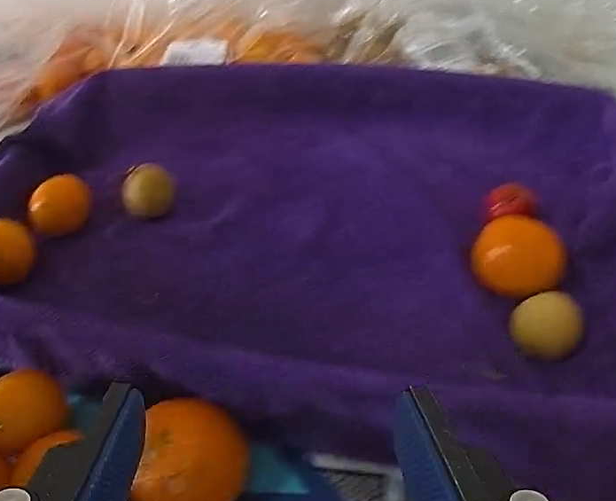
Query: what's the real distance the purple towel at 301,149 to the small yellow-green fruit at 146,187
In cm, please. A rough figure will do.
Result: 9 cm
Query: Seen from the camera, which is farther off, point 547,404 or the small yellow-green fruit at 146,187?
Result: the small yellow-green fruit at 146,187
Query: how far away is the pale yellow fruit at 547,325 from the camera in this shot
In cm, please. A rough figure will do.
Result: 18 cm
Query: hey which is further back, the purple towel at 301,149 or point 579,190
Result: the purple towel at 301,149
Query: If I drew a straight line from point 206,131 to the pale yellow fruit at 547,325, how long would it be (cm)? A rough figure will do.
Result: 23 cm
Query: Tell me how far it is between point 579,190 and point 504,296. In cm, please. A rough figure will do.
Result: 9 cm
Query: Check whether the distance from the camera to point 206,131 exceeds 58 cm.
Result: no
Query: camera distance: point 92,321 less than point 364,244?
Result: yes
